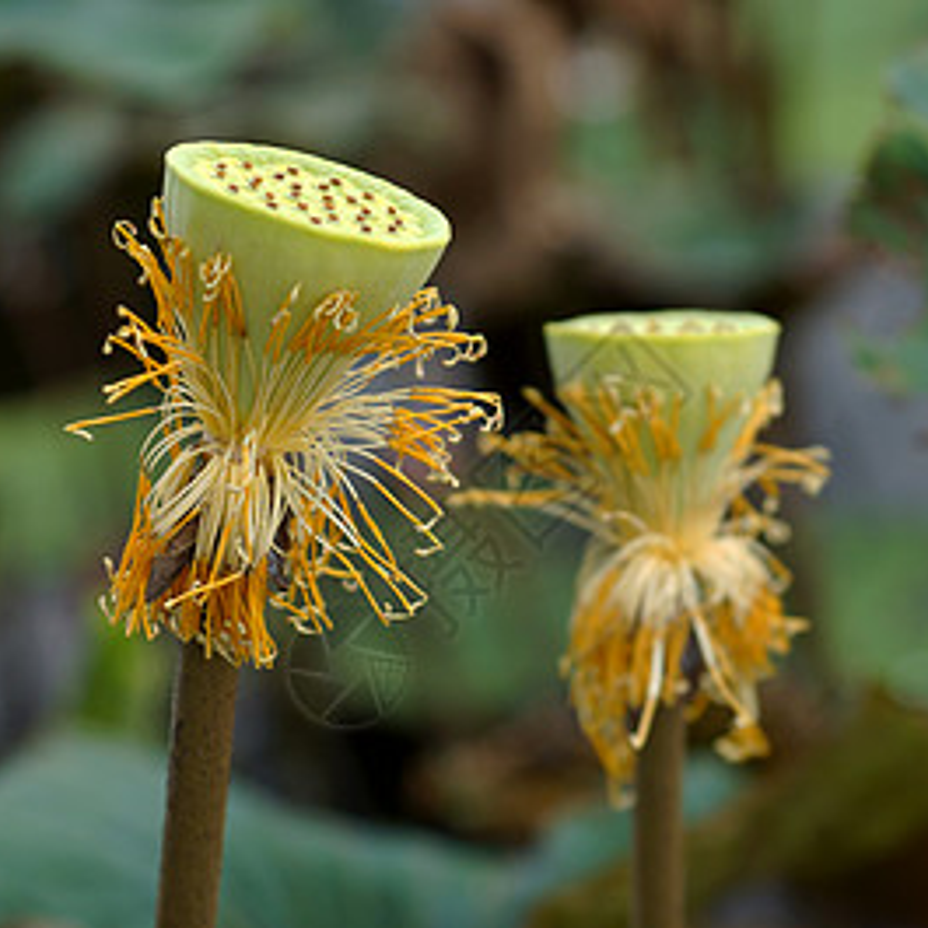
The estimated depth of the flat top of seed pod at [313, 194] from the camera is 347mm.
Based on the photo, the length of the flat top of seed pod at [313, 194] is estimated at 40mm.
